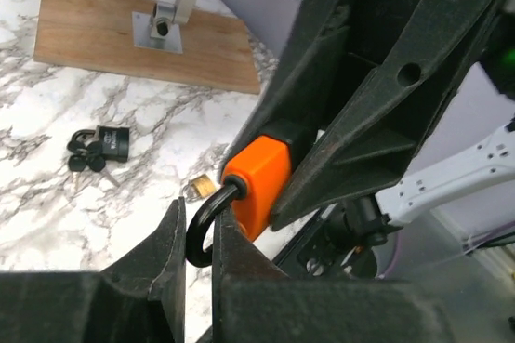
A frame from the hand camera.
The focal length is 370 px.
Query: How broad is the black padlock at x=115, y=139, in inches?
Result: 1.6 inches.
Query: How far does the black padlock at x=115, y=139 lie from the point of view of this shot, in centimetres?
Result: 57.7 centimetres.
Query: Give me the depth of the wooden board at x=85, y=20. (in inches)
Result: 27.3 inches.
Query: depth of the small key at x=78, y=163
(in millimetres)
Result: 555 millimetres.
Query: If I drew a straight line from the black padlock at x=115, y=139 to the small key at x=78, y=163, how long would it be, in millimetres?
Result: 67 millimetres.
